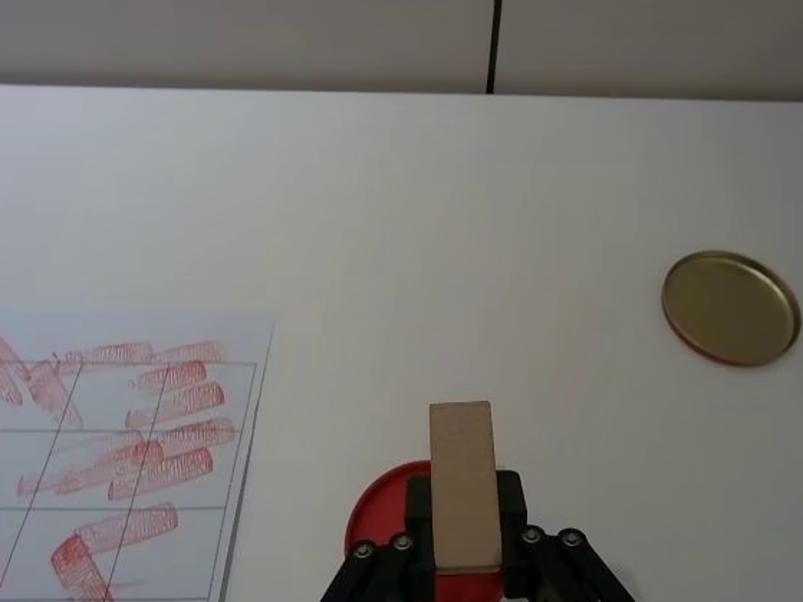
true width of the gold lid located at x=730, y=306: 6.7 cm
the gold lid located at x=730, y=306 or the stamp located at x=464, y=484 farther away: The gold lid
